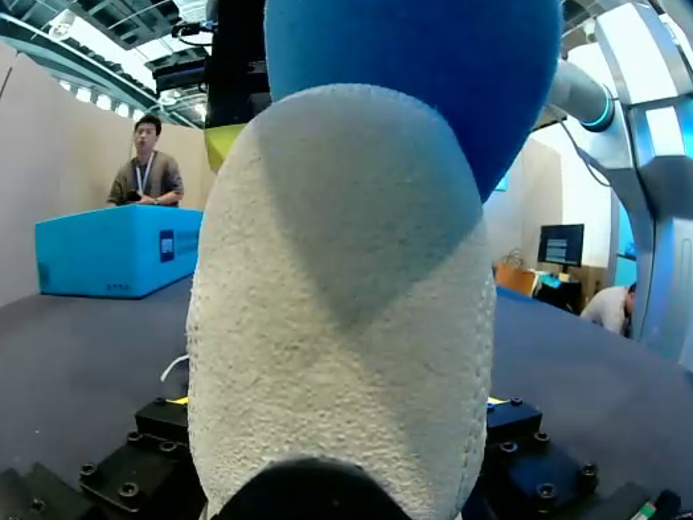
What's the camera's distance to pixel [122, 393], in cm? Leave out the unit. 12.2
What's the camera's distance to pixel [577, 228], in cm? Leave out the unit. 172.7
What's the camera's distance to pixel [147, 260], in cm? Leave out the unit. 35.5
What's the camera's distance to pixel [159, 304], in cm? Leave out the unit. 31.5
